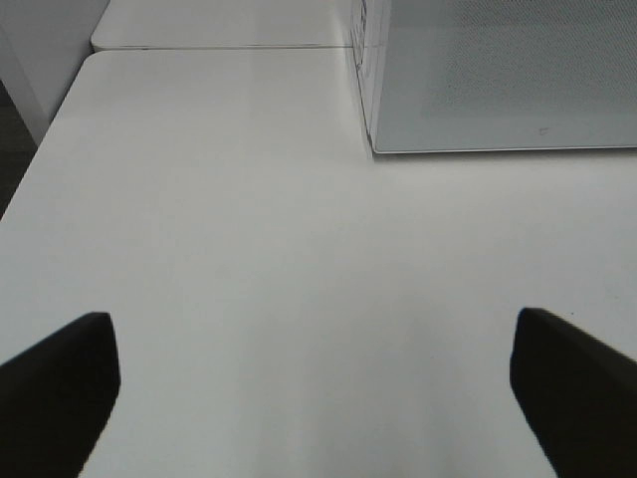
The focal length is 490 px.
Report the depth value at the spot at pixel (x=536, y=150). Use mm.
553 mm.
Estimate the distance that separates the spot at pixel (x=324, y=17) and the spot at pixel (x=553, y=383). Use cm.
74.5 cm.
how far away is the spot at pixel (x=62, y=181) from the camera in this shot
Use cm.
52.2 cm.
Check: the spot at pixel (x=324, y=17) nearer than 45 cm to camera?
Nope.
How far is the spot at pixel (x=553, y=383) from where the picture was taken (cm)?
10.4 cm.
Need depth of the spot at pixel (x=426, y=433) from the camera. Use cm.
34.9 cm.
